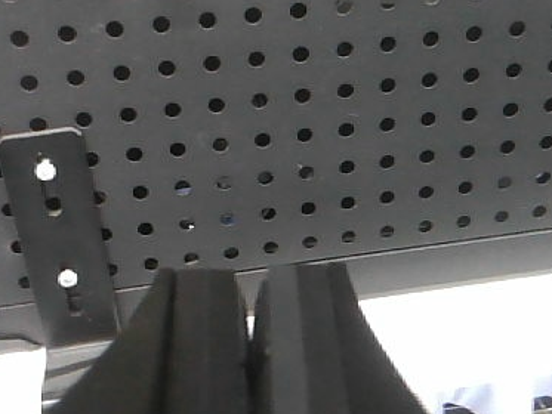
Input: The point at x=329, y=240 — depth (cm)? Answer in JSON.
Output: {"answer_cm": 29.7}
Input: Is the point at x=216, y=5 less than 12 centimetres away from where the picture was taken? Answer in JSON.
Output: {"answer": false}
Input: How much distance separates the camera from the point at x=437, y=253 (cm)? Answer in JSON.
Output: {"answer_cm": 30.8}
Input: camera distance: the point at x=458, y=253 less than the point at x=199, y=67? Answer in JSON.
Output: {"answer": false}
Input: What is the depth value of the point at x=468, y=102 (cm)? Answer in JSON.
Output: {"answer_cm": 27.7}
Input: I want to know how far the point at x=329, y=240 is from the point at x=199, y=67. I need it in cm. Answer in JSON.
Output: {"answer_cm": 9.1}
